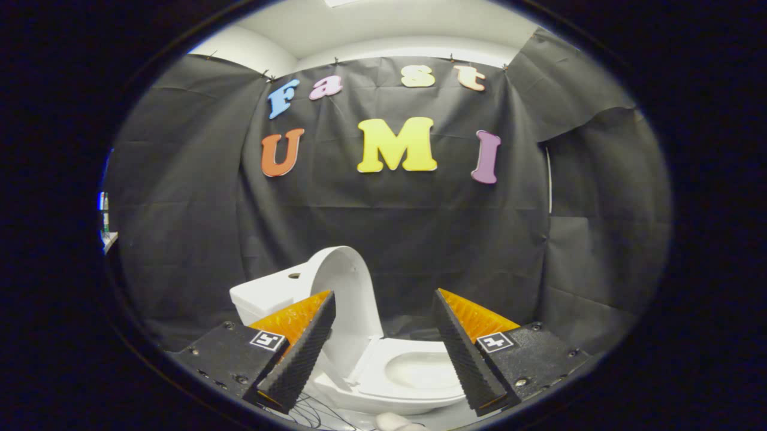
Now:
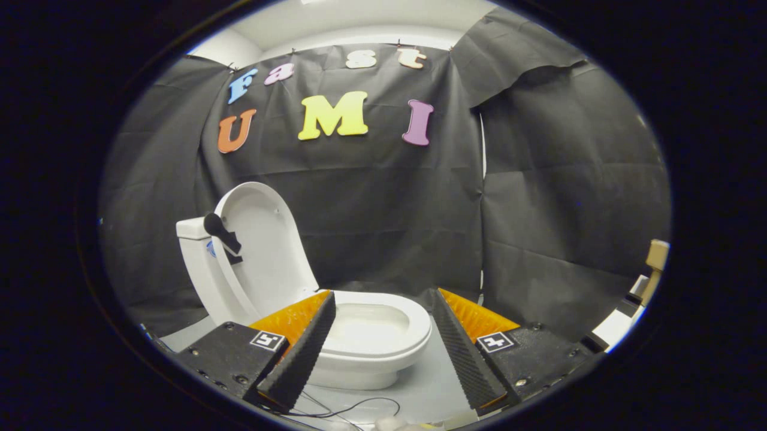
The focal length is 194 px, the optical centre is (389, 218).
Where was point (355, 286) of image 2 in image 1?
[407, 323]
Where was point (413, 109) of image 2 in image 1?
[481, 142]
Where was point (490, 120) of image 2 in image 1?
[557, 157]
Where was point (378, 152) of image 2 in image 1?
[446, 191]
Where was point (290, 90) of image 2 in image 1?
[342, 109]
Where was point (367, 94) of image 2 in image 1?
[433, 122]
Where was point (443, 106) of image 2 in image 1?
[509, 137]
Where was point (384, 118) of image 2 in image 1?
[453, 151]
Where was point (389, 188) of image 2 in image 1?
[455, 230]
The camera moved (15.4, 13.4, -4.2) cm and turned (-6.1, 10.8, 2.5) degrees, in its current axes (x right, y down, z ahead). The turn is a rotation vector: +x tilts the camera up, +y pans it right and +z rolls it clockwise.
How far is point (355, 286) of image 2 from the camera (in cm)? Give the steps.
In image 1: (407, 323)
Lens distortion: too large to triangulate
Estimated depth ≈ 113.3 cm
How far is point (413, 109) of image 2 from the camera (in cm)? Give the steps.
In image 1: (481, 142)
Lens distortion: too large to triangulate
Estimated depth ≈ 89.9 cm
